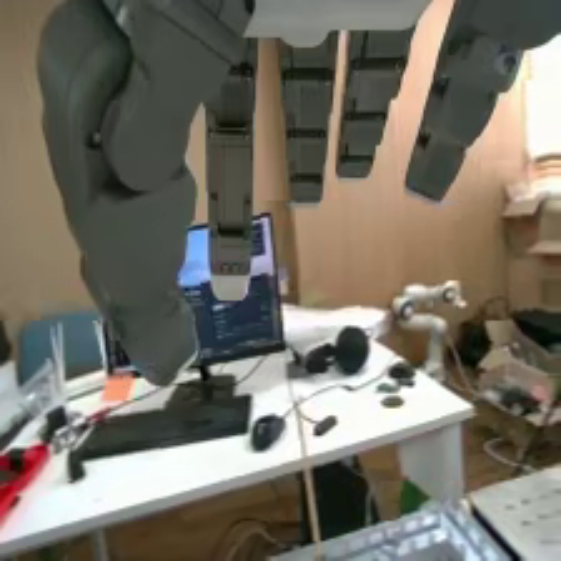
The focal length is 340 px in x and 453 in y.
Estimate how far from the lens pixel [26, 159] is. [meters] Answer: Pixel [26, 159] sits about 2.5 m away.
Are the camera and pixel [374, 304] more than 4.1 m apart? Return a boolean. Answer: False
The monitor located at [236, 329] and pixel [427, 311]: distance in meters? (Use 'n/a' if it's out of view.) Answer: Somewhere around 2.3 m.
